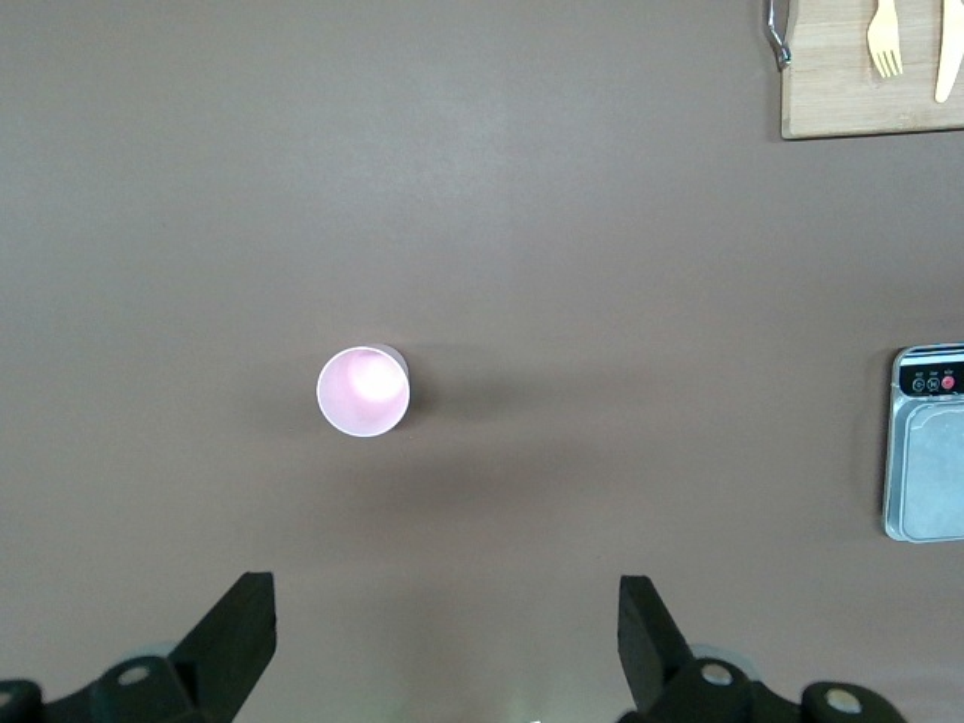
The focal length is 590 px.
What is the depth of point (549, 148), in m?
0.525
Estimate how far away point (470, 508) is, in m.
0.590
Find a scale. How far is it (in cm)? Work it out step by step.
Pixel: (925, 440)
Edge pixels: (924, 347), (924, 541)
Span in the image = 541 - 347 = 194 px
Physical span ≈ 19.5 cm
Depth = focal length · physical span / span in the image = 590 · 19.5 / 194 = 59.3 cm
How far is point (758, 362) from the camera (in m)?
0.569
